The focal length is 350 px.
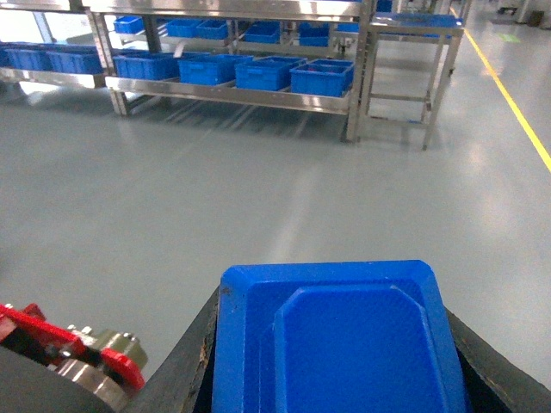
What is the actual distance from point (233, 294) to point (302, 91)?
239.7cm

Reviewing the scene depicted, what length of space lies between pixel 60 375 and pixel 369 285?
389mm

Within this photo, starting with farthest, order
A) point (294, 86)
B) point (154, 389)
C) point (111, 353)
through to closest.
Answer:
point (294, 86) → point (111, 353) → point (154, 389)

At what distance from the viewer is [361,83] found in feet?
7.546

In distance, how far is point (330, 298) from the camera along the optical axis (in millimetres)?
69

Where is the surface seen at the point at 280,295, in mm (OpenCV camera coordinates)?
(-1, 16, 70)

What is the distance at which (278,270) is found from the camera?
0.244 feet

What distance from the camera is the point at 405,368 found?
6.6 centimetres

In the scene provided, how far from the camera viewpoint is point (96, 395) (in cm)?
35.0

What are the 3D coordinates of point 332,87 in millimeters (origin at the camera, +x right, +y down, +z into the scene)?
(315, -830, 2247)

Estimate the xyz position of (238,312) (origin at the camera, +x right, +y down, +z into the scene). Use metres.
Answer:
(-0.009, 0.020, 0.070)

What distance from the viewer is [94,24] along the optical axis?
2.463 meters

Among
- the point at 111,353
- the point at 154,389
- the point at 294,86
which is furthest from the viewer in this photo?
the point at 294,86

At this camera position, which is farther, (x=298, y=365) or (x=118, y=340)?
(x=118, y=340)

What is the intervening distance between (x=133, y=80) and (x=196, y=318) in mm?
2923

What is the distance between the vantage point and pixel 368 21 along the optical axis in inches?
81.45

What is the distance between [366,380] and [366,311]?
0.042ft

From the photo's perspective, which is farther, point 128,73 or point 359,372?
point 128,73

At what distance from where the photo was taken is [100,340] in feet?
1.351

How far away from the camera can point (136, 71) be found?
8.369ft

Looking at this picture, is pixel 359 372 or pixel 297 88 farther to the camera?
pixel 297 88
